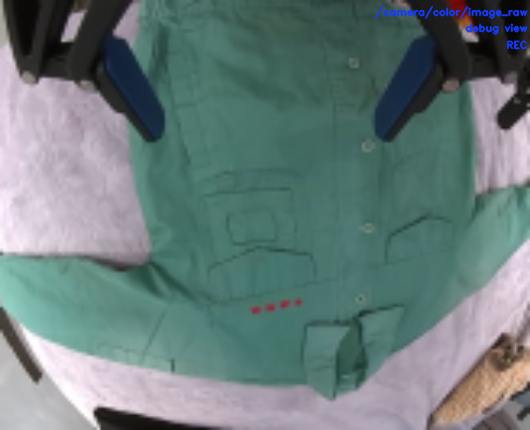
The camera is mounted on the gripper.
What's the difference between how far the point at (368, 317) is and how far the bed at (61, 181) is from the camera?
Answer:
Approximately 11 cm.
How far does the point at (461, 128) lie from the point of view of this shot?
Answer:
Approximately 31 cm.
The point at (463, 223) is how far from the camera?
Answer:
Approximately 36 cm.
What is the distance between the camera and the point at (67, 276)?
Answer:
Approximately 27 cm.
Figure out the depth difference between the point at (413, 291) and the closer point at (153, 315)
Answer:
Approximately 5 cm.
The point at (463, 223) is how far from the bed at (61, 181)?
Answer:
Approximately 65 cm.
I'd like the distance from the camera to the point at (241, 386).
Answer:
Approximately 36 cm.
